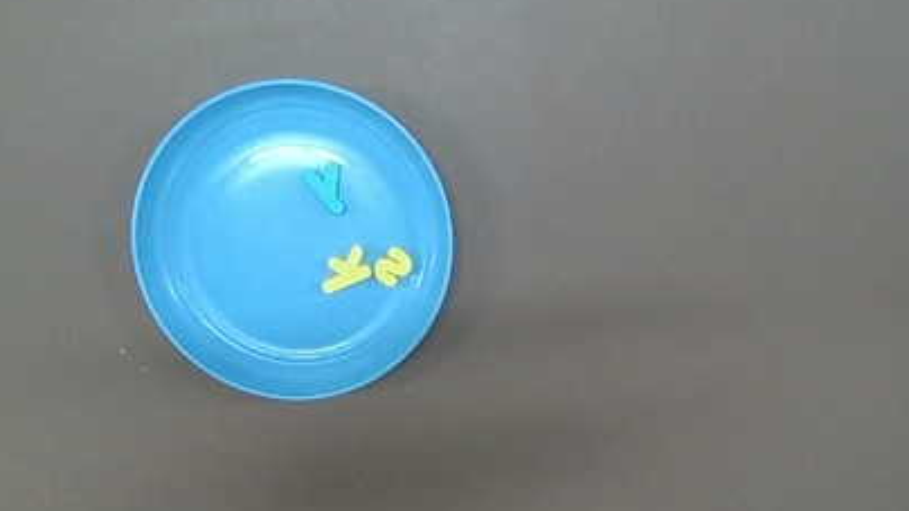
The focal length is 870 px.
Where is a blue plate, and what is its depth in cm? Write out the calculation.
Position in the image: (291, 210)
Edge pixels: (133, 239), (451, 239)
Size in pixels = 451 - 133 = 318 px
Actual size ≈ 19.7 cm
Depth = focal length * actual size / size in pixels = 870 * 19.7 / 318 = 53.9 cm
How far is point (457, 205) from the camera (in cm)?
55.9
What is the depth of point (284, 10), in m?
0.529
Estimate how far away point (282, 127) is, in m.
0.537
